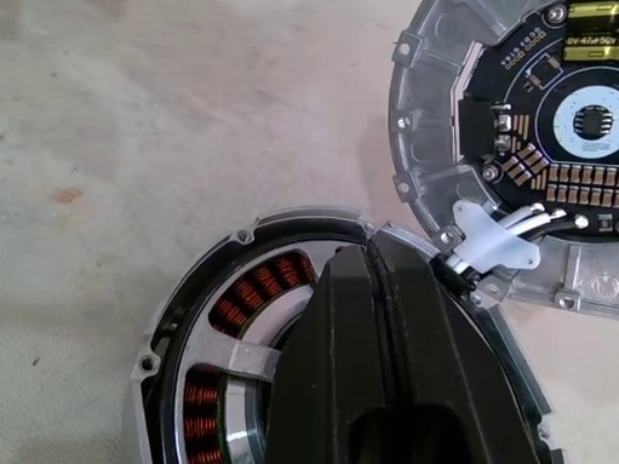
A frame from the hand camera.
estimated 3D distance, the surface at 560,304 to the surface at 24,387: 116mm
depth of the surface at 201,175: 146mm
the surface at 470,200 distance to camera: 113mm
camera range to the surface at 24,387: 99mm
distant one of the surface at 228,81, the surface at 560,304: The surface at 228,81
